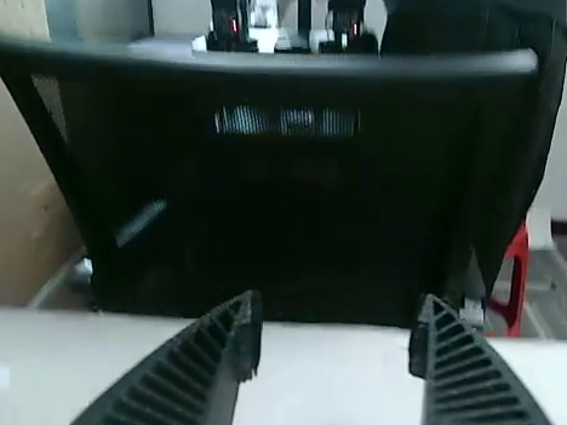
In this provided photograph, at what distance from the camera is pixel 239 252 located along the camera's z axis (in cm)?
55.5

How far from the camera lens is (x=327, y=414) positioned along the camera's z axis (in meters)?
0.319

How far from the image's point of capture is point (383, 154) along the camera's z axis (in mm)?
463

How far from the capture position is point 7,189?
1.040 metres

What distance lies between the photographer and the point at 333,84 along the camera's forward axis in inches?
16.51

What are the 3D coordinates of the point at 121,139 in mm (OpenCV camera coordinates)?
(-146, -66, 508)

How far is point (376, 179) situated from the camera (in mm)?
482

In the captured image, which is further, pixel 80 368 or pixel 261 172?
pixel 261 172

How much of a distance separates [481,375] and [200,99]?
399 mm

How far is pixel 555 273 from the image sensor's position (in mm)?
1609

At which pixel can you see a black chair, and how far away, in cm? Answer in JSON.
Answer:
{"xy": [279, 183], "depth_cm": 50.1}

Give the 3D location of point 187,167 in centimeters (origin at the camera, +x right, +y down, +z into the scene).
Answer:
(-8.9, -4.1, 51.1)

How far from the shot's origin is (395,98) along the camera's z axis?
424 millimetres

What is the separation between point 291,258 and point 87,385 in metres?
0.251

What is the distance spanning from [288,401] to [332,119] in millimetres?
229

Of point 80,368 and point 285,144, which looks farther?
point 285,144

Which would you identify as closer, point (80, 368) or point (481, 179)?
point (80, 368)

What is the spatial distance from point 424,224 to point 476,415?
1.421 ft
